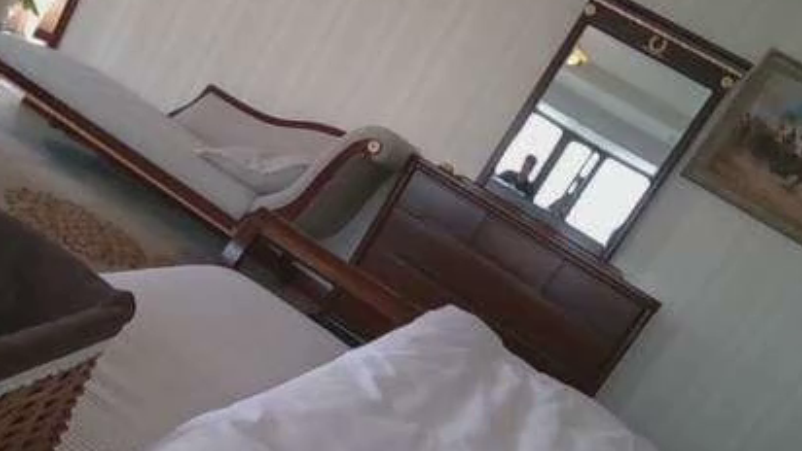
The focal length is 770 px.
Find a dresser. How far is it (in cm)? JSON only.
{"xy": [442, 242], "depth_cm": 312.9}
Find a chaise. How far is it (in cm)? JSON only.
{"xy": [222, 158], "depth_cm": 315.9}
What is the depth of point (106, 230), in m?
2.97
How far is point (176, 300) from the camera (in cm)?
135.0
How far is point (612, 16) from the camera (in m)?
3.24
